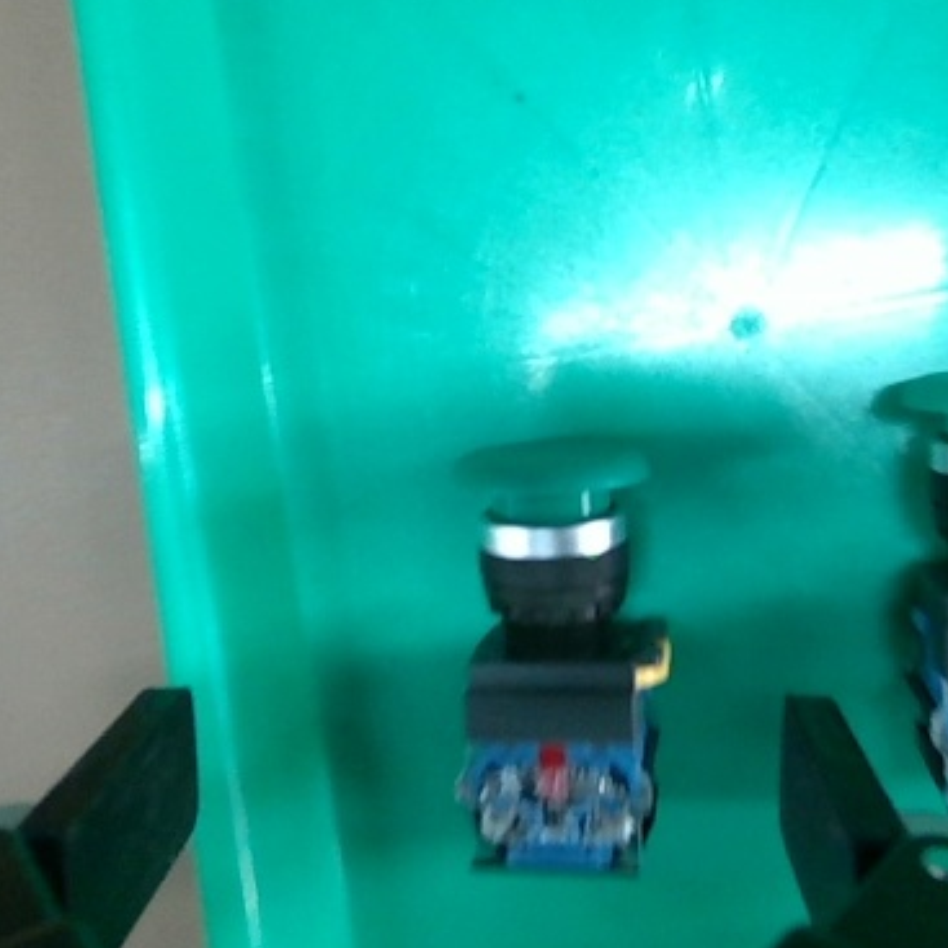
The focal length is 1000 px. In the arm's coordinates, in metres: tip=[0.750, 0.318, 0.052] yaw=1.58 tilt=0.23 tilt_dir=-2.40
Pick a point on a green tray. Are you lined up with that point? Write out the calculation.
Green tray: at (670, 94)
Going straight down, the gripper lands at: (526, 681)
Gap right in the picture ~ 0.029 m
Gap up in the picture ~ 0.118 m
Picture right, in the arm's axes = (cos(yaw), sin(yaw)) = (cos(1.58), sin(1.58)) = (-0.009, 1.000)
Picture up, in the arm's axes = (-sin(yaw), cos(yaw)) = (-1.000, -0.009)
Move = gap right * picture right + gap up * picture up = 0.029 * (-0.009, 1.000) + 0.118 * (-1.000, -0.009) = (-0.118, 0.028) m
New position = tip + move = (0.750, 0.318) + (-0.118, 0.028) = (0.632, 0.346) m
Length of the move = sqrt((-0.118)**2 + 0.028**2) = 0.121 m
Lined up (within 0.02 m)? 0.121 >= 0.02, so no
